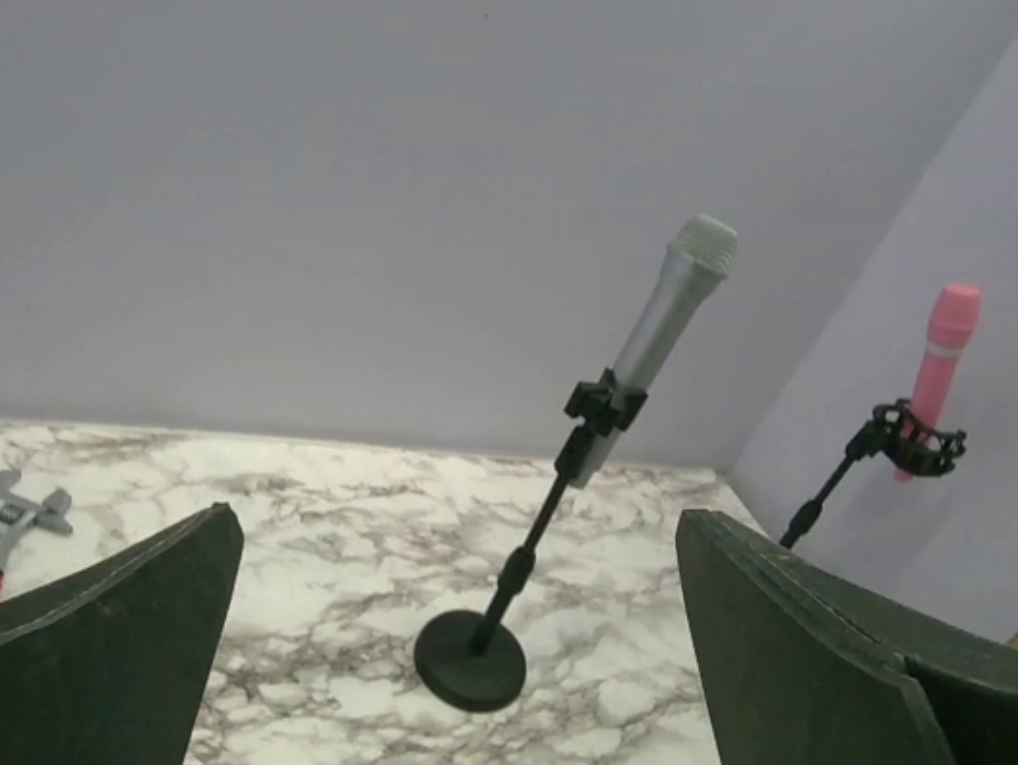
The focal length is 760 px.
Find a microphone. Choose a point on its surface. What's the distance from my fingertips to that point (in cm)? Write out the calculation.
Where the fingertips would meet: at (462, 529), depth ~ 14.9 cm
Microphone: at (957, 312), depth ~ 78.3 cm
Forward = object depth - fingertip depth = 78.3 - 14.9 = 63.4 cm
Right of the fingertips ~ 48.8 cm
Down from the fingertips ~ -14.4 cm
Distance = sqrt(forward**2 + right**2 + down**2) = sqrt(63.4**2 + 48.8**2 + (-14.4)**2) = 81.3 cm
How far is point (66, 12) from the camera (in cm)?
57.9
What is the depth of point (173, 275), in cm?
73.7
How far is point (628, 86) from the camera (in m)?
0.765
